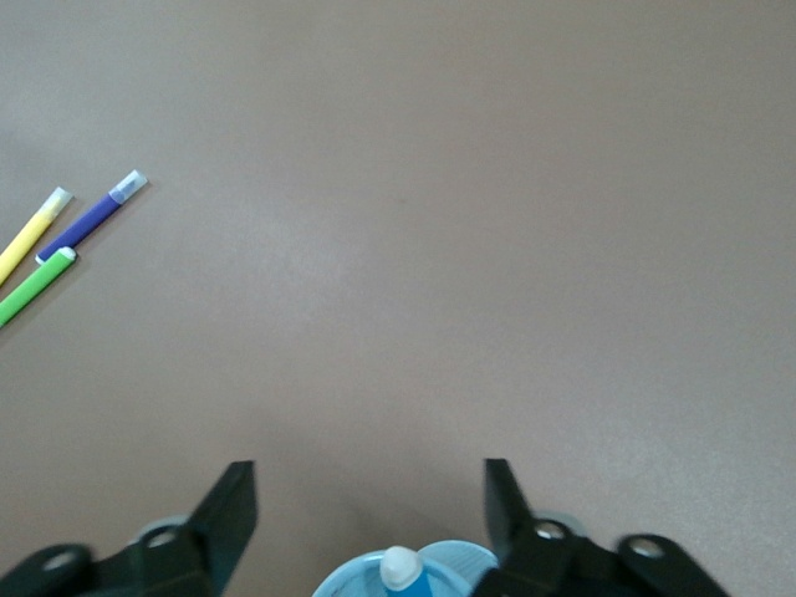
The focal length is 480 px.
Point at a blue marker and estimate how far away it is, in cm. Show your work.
Location: (128, 187)
Edges: (40, 264), (141, 175)
Span in the image = sqrt((141 - 40)**2 + (264 - 175)**2) = 135 px
True span ~ 12.9 cm
Distance = focal length * true span / span in the image = 480 * 12.9 / 135 = 45.9 cm
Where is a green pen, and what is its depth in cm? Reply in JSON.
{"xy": [65, 255], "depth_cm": 45.4}
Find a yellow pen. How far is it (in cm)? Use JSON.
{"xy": [47, 212], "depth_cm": 49.1}
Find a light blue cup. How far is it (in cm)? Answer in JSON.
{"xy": [470, 562], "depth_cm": 24.6}
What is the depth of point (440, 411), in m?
0.296
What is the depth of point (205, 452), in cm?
33.8
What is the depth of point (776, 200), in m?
0.280
